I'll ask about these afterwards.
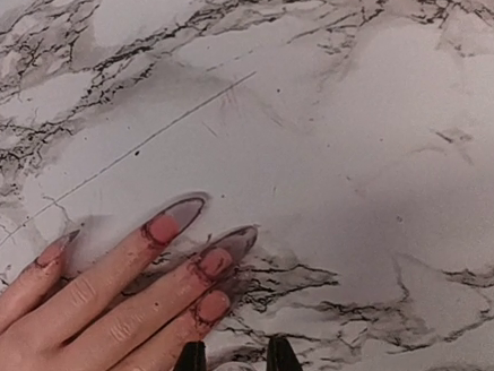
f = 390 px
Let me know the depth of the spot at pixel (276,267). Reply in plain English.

143 millimeters or so.

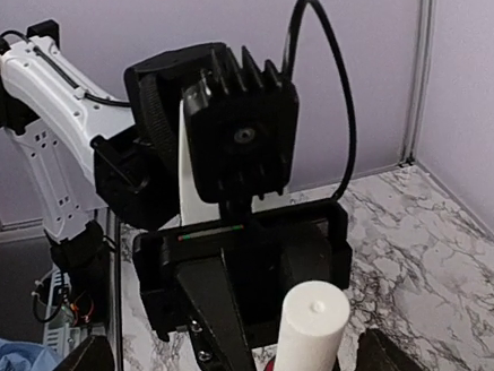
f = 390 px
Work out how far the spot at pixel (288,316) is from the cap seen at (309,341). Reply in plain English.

They're about 7 millimeters apart.

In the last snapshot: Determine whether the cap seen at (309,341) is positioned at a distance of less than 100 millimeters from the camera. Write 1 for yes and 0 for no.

1

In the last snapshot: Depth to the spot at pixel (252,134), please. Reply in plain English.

It's roughly 126 millimeters from the lens.

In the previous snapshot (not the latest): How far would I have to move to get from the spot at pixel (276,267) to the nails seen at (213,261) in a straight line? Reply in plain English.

About 23 millimeters, straight-line.

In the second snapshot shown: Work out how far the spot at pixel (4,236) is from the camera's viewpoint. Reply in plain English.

The depth is 747 millimeters.

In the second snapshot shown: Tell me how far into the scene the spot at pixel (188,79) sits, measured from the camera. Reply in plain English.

Around 208 millimeters.

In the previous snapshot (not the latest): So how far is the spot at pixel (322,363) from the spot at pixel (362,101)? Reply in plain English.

My estimate is 99 millimeters.

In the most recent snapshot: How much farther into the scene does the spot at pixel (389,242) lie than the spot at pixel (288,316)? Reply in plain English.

Depth difference is 618 millimeters.

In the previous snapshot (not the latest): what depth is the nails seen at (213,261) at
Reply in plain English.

It's roughly 141 millimeters from the lens.

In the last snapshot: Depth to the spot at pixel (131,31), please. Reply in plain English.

642 millimeters, roughly.

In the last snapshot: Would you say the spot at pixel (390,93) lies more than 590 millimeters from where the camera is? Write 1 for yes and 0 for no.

1

